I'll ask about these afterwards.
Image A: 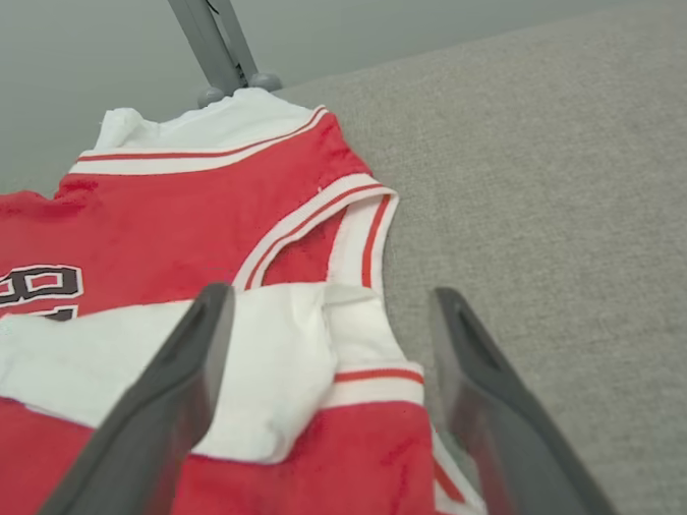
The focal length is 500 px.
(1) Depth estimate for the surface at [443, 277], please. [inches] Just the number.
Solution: 7.3
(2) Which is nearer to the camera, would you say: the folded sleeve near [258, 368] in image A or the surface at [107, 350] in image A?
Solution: folded sleeve near [258, 368] in image A
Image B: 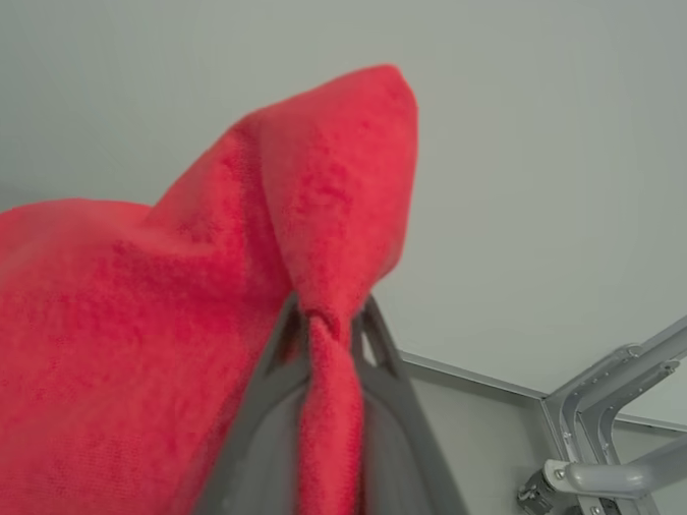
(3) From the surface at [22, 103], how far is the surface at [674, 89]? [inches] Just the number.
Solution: 23.1
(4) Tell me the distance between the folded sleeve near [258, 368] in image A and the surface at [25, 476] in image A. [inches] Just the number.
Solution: 3.6
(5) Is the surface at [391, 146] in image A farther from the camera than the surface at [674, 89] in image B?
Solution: no
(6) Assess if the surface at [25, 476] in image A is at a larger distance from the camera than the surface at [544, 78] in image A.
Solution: no
